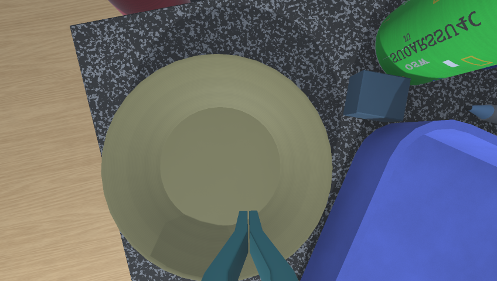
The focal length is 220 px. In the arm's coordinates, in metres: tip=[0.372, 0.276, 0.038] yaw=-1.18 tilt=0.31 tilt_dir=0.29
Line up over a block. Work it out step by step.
Block: pixel (377, 96)
Where the gripper would land: (245, 188)
Error right in the picture ~ 0.112 m
Error up in the picture ~ 0.080 m
Picture right, in the arm's axes = (cos(yaw), sin(yaw)) = (cos(-1.18), sin(-1.18)) = (0.381, -0.925)
Picture up, in the arm's axes = (-sin(yaw), cos(yaw)) = (0.925, 0.381)
Move = error right * picture right + error up * picture up = 0.112 * (0.381, -0.925) + 0.080 * (0.925, 0.381) = (0.117, -0.073) m
Target = tip + move = (0.372, 0.276) + (0.117, -0.073) = (0.489, 0.203) m
Distance to move = sqrt(0.117**2 + (-0.073)**2) = 0.138 m
Lined up already (within 0.02 m)? 0.138 >= 0.02, so no
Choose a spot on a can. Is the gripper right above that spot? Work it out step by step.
Can: pixel (438, 38)
Where the gripper would land: (245, 188)
Error right in the picture ~ 0.129 m
Error up in the picture ~ 0.113 m
Picture right, in the arm's axes = (cos(yaw), sin(yaw)) = (cos(-1.18), sin(-1.18)) = (0.381, -0.925)
Picture up, in the arm's axes = (-sin(yaw), cos(yaw)) = (0.925, 0.381)
Move = error right * picture right + error up * picture up = 0.129 * (0.381, -0.925) + 0.113 * (0.925, 0.381) = (0.154, -0.076) m
Target = tip + move = (0.372, 0.276) + (0.154, -0.076) = (0.526, 0.200) m
Distance to move = sqrt(0.154**2 + (-0.076)**2) = 0.172 m
Lined up (within 0.02 m)? 0.172 >= 0.02, so no
